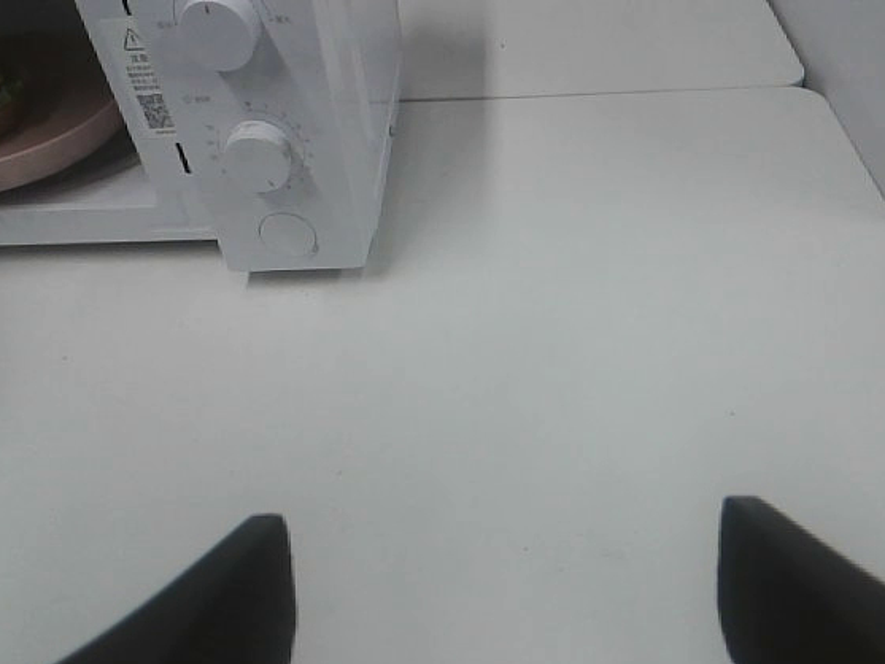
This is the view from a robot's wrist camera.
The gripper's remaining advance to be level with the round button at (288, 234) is 38.6 cm.
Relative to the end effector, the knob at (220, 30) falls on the left.
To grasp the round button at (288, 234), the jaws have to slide left.
